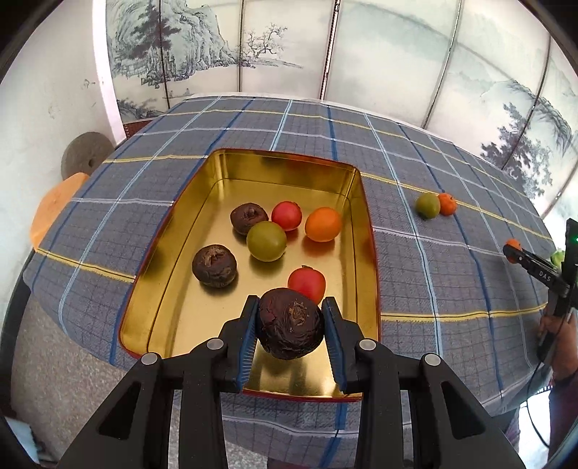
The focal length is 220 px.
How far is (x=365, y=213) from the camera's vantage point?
0.202 meters

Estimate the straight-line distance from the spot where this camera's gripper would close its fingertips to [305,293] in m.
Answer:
0.041

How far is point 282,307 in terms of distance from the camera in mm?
103

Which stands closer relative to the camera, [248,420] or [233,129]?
[248,420]

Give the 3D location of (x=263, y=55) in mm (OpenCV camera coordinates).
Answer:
(-123, -900, 763)

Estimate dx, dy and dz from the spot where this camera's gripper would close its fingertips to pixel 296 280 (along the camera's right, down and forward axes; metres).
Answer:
(0.005, -0.006, 0.044)

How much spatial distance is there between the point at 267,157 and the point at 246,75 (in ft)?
3.352

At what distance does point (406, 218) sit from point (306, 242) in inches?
5.91

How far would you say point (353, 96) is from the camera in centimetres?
77.6

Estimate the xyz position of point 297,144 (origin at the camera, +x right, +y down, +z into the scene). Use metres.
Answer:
(0.014, -0.174, 0.357)

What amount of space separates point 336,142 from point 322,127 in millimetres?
68

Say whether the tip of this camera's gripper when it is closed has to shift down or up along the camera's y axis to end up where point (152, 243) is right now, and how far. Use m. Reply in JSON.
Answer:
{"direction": "up", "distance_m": 0.036}

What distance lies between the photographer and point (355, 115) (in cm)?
49.4

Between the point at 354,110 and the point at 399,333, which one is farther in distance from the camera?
the point at 354,110

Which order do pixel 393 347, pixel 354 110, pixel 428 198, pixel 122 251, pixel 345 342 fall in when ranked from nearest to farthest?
pixel 345 342 → pixel 393 347 → pixel 122 251 → pixel 428 198 → pixel 354 110

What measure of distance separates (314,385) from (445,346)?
14.1 cm

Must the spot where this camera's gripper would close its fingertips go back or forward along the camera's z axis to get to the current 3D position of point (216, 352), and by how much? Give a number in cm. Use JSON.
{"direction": "back", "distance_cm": 6.1}

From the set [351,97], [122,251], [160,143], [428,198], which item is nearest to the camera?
[122,251]

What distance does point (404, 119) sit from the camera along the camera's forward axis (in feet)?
2.619

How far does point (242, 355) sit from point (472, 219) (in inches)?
16.47

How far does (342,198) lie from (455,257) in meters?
0.177

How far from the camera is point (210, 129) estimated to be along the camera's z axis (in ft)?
1.234

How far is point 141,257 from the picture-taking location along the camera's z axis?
0.655ft

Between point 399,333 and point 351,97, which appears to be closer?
point 399,333

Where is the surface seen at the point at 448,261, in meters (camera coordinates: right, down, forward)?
(0.205, 0.022, 0.234)

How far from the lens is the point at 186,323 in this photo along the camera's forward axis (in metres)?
0.168

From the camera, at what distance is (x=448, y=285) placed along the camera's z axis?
21.2 centimetres
